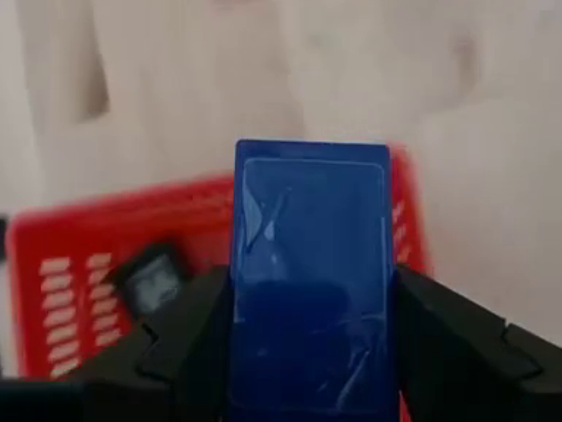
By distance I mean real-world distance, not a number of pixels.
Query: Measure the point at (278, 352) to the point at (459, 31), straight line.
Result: approximately 173 millimeters
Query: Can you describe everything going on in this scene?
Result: A dark gripper is holding a flat, glossy blue rectangular object up close to the camera. Behind it, out of focus, is a red plastic basket with slotted sides and a small dark item inside. The basket rests on a pale, light-coloured surface.
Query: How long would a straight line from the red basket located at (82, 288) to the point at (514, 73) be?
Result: approximately 209 millimeters
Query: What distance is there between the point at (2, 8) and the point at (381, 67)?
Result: approximately 225 millimeters
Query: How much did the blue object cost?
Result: I can't tell its price from the photo.
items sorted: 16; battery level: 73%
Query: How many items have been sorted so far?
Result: 16 items
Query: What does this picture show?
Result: It shows a gripper holding a shiny blue rectangular object above a red basket on a pale surface.
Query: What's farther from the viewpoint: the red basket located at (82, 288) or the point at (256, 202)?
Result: the red basket located at (82, 288)
